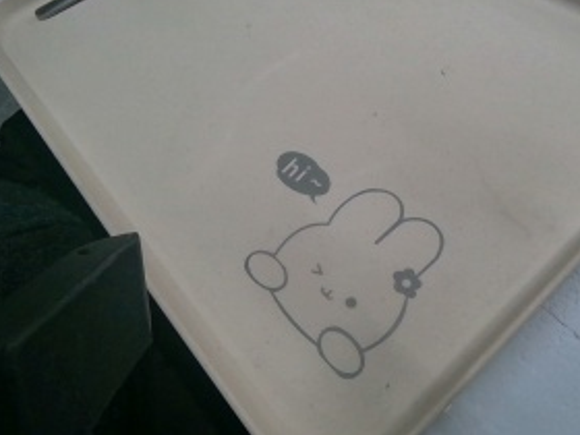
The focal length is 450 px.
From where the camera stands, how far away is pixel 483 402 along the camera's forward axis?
153mm

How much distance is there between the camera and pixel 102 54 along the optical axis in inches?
11.62

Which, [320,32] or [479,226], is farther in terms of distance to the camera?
[320,32]

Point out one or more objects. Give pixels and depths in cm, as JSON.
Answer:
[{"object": "tray", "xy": [355, 98], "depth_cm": 23.5}]

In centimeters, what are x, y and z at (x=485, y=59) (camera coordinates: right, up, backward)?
(10.4, 8.4, -23.1)

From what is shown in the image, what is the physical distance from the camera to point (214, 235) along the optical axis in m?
0.210

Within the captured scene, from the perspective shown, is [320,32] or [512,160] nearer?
[512,160]

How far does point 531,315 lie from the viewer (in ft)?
0.538

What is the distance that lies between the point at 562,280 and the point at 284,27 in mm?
208

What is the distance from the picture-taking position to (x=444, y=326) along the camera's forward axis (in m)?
0.168

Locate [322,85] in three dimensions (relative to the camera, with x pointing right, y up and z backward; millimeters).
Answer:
(18, 71, -244)

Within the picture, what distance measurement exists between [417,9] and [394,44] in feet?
0.105

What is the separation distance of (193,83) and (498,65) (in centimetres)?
16.8

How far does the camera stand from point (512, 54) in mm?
228

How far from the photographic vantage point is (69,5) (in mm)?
331

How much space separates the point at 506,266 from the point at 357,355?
7.0cm

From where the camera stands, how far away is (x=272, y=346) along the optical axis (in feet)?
0.583

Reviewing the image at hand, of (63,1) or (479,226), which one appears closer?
(479,226)
